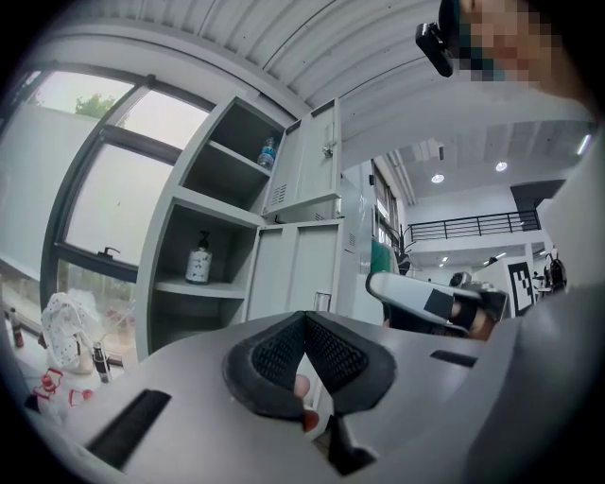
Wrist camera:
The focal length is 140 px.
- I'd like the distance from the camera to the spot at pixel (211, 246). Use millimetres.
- 630 mm
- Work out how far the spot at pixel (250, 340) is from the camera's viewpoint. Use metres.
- 0.063 m
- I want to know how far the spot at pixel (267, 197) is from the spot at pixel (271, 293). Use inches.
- 11.7 in
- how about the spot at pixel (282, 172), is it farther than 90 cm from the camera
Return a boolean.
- False
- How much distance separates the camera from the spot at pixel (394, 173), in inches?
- 171.8 in
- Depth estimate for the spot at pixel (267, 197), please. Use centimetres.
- 44.4 cm
